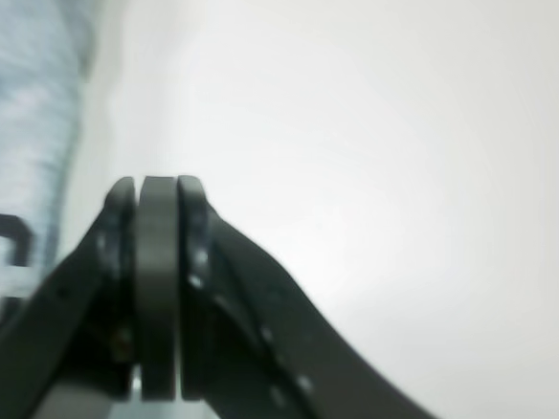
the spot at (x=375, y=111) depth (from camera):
6.8 inches
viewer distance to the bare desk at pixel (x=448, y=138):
6.9 inches
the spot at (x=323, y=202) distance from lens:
6.5 inches
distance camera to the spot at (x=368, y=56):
6.9 inches
